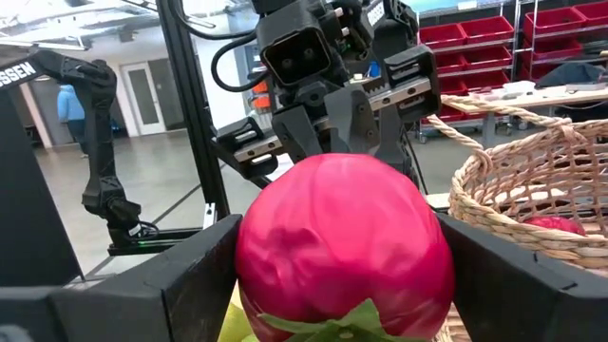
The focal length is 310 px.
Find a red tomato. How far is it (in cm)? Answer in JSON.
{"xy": [342, 247], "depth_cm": 7.6}
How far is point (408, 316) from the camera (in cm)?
7.9
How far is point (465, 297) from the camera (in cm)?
8.5
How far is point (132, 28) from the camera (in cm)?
482.9
